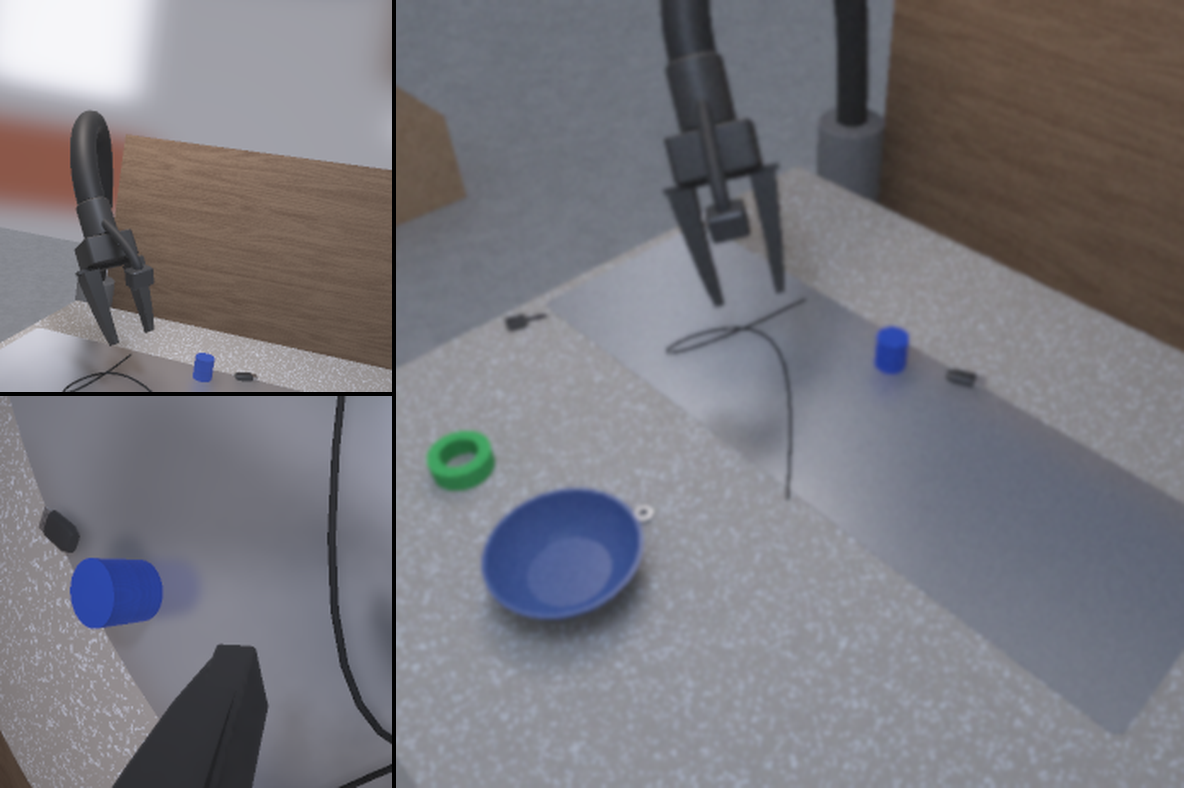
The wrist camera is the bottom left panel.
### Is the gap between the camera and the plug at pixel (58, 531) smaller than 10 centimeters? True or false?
False

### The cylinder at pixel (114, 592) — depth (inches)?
The cylinder at pixel (114, 592) sits about 7.0 inches away.

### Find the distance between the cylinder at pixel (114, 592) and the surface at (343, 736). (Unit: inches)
It's about 4.4 inches.

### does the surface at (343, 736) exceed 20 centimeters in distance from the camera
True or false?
False

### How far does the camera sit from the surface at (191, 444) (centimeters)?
I'd say 19.2 centimeters.

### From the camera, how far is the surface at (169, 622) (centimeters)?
20.4 centimeters or so.

